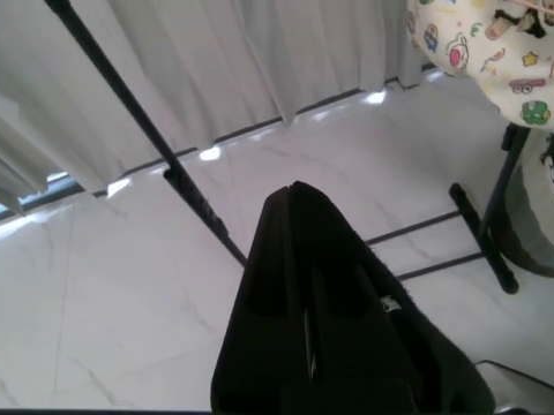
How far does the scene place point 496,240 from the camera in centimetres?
124.4

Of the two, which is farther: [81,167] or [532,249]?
[81,167]

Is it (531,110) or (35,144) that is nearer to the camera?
(531,110)

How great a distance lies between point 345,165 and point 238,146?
20.31 inches

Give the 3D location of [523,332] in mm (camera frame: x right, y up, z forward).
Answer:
(725, -369, 1121)

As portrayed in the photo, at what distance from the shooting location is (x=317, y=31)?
150.6 cm

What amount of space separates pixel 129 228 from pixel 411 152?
4.087ft

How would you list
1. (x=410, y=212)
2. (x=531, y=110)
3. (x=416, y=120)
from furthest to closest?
(x=416, y=120)
(x=410, y=212)
(x=531, y=110)

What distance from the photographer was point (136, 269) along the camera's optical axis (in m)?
1.53

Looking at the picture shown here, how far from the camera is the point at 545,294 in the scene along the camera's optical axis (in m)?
1.16

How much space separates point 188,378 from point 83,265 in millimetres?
728

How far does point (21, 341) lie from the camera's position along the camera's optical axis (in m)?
1.47

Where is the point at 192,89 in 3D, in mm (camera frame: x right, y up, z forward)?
(-359, 501, 1576)

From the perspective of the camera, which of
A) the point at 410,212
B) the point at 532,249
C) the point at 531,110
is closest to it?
the point at 531,110

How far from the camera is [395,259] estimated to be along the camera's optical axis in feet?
4.30

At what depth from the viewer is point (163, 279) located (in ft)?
4.84

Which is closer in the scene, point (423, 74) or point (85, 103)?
point (85, 103)

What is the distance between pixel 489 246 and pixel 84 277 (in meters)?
1.56

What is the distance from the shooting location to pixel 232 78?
159.2 centimetres

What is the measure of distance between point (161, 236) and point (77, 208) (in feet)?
1.73

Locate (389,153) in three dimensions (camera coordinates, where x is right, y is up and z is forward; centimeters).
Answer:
(46.0, 21.9, 155.2)

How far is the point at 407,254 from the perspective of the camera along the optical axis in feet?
4.30

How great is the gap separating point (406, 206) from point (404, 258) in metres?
0.21
